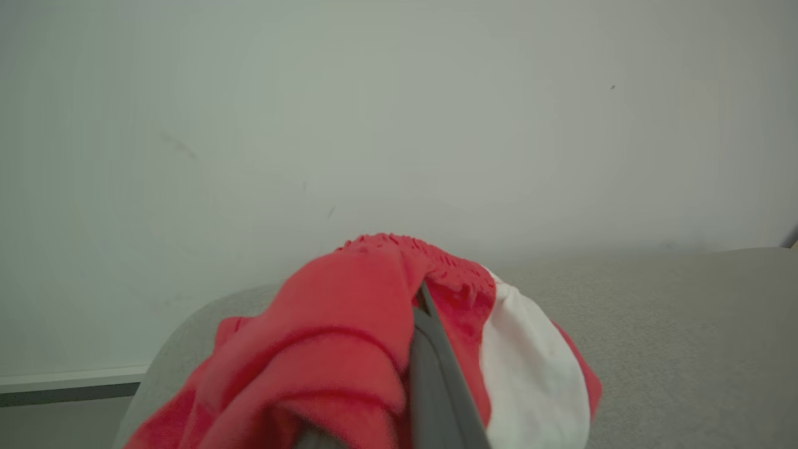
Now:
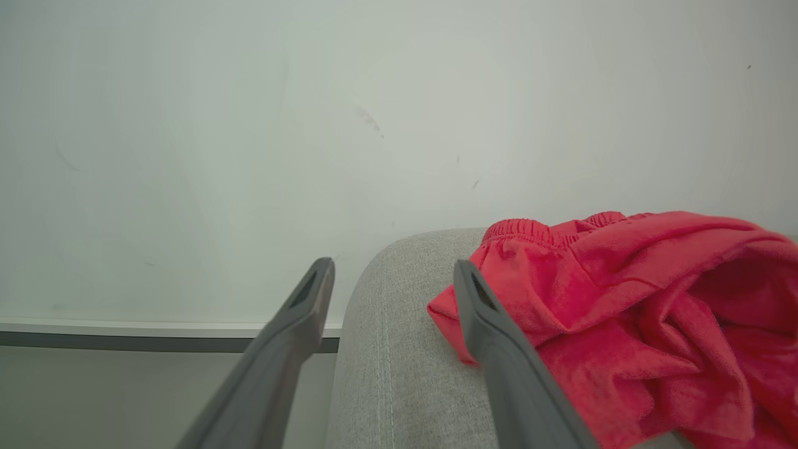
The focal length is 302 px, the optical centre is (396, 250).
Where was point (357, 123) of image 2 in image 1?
[200, 155]
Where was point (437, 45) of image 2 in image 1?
[285, 58]
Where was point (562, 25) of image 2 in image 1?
[440, 32]
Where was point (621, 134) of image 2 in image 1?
[521, 155]
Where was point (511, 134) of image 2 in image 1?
[395, 160]
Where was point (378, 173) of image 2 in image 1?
[241, 209]
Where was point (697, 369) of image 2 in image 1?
moved
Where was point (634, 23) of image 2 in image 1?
[527, 29]
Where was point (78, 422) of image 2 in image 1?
out of view
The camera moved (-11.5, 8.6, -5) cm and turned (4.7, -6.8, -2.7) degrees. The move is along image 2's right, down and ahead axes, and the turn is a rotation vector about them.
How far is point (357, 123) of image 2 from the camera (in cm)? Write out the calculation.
In image 1: (200, 155)
Lens distortion: small
Without the rotation = (200, 155) rotated by (-4.7, 6.8, 2.7) degrees = (255, 179)
Disparity in x = 255 - 357 = -102 px
Pixels from centre = 255 - 396 = -141 px
Depth = (focal length × move right - pixels from centre × move ahead) / disparity = (302 × (-11.5) - (-141) × (-5)) / (-102) = (-3473 - 705) / (-102) = -4178 / (-102) = 41.0 cm
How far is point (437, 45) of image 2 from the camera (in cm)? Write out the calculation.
In image 1: (285, 58)
Lens distortion: small
Without the rotation = (285, 58) rotated by (-4.7, 6.8, 2.7) degrees = (336, 93)
Disparity in x = 336 - 437 = -101 px
Pixels from centre = 336 - 396 = -60 px
Depth = (focal length × move right - pixels from centre × move ahead) / disparity = (302 × (-11.5) - (-60) × (-5)) / (-101) = (-3473 - 300) / (-101) = -3773 / (-101) = 37.4 cm
